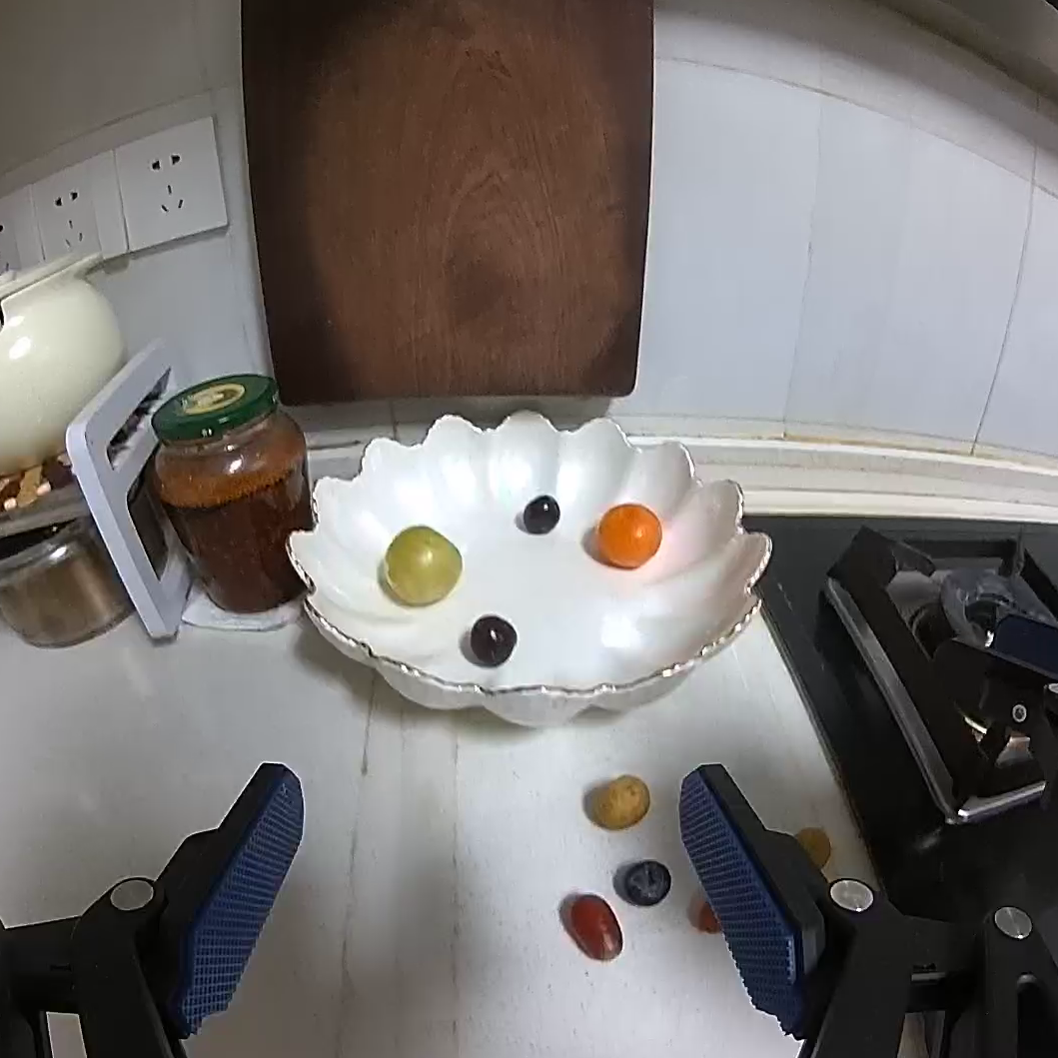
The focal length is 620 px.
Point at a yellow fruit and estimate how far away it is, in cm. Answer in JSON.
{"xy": [616, 802], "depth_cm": 27.2}
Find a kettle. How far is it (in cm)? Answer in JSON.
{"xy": [18, 362], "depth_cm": 27.2}
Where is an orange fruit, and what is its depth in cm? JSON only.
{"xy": [630, 533], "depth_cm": 39.8}
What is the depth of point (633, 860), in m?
0.27
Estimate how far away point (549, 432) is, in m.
0.47
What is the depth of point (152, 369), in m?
0.36
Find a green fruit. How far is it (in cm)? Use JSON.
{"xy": [424, 564], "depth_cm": 37.0}
